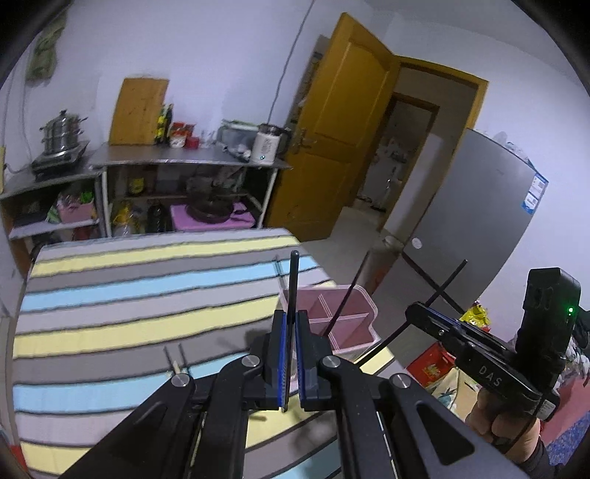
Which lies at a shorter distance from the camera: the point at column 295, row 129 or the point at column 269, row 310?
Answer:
point at column 269, row 310
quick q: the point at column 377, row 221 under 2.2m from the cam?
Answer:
no
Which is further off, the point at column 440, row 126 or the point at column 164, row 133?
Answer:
point at column 440, row 126
